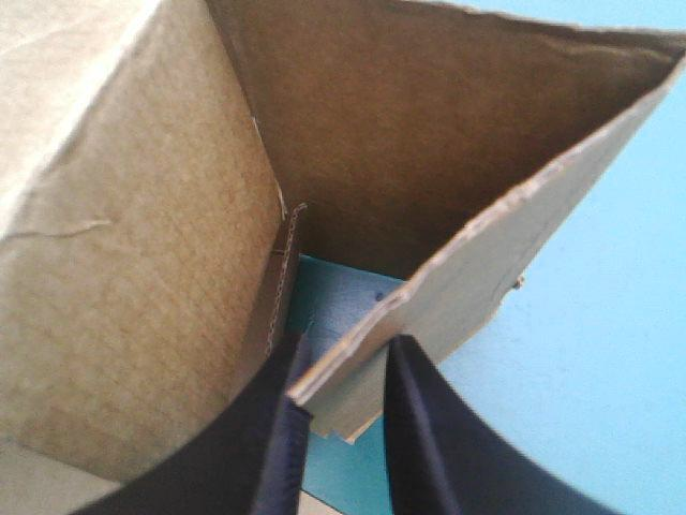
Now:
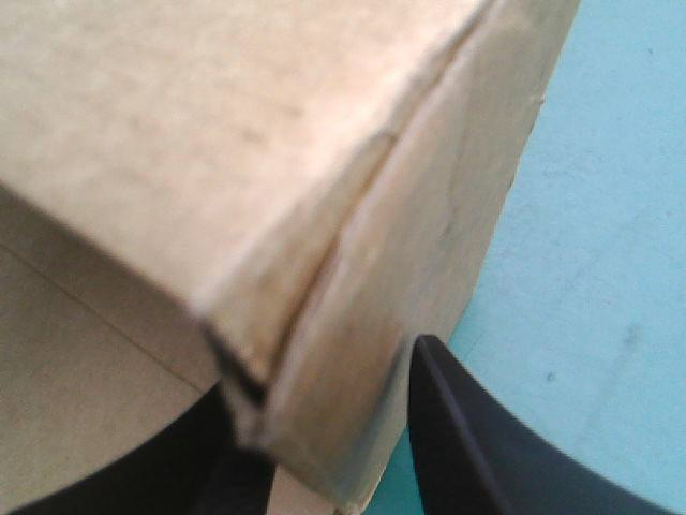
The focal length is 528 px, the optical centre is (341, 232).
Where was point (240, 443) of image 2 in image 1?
on the gripper
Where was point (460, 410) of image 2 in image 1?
on the gripper
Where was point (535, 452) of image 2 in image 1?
on the gripper
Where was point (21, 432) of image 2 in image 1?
out of view
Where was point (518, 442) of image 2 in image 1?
on the gripper
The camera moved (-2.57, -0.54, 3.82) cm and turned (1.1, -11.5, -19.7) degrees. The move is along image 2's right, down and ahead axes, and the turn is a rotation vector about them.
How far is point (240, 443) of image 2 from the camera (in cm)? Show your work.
Same point in image 1: it moves with the camera, so can't triangulate
Depth by eye ≈ 8.0 cm
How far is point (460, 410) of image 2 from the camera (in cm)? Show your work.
Same point in image 1: it moves with the camera, so can't triangulate
Depth by eye ≈ 8.7 cm
